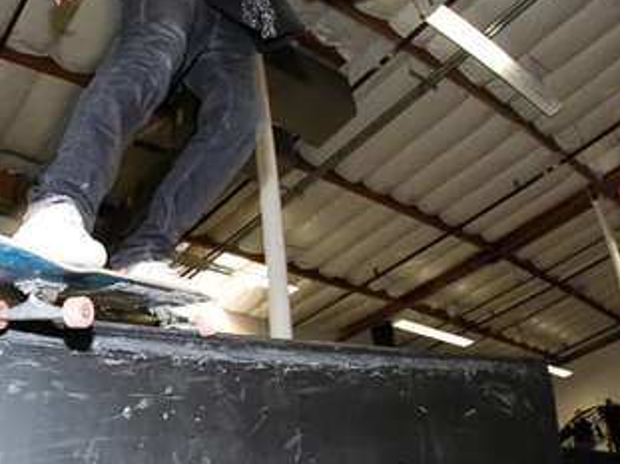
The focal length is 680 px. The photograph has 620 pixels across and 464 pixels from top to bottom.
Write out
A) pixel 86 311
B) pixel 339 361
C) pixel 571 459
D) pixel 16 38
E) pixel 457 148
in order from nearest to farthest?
pixel 86 311 < pixel 339 361 < pixel 571 459 < pixel 16 38 < pixel 457 148

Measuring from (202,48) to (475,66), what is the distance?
17.0 ft

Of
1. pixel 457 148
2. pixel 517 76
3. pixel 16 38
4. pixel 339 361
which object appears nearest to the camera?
pixel 339 361

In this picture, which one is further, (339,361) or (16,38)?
(16,38)

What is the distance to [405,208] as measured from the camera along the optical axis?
29.0 ft

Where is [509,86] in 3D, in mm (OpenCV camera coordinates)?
(1764, -1366, 7153)

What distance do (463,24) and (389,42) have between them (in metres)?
0.62

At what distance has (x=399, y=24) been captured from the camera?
6.09 m

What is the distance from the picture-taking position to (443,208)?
899cm

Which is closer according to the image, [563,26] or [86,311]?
[86,311]

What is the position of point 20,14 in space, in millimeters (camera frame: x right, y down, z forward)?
(-2371, -1813, 5255)

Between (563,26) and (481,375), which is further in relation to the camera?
(563,26)

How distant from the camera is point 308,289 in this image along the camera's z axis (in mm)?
10468

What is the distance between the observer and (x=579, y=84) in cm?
740

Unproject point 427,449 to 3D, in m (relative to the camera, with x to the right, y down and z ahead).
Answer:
(0.30, 0.60, 2.00)

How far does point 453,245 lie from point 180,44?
8.26 meters

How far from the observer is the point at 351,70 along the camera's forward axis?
254 inches

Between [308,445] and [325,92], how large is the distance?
173 inches

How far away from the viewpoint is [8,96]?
19.7 feet

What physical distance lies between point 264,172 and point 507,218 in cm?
559

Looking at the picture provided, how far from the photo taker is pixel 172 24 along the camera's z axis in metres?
1.99

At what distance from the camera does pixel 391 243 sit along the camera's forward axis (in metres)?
9.65

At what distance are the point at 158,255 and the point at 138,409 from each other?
566mm
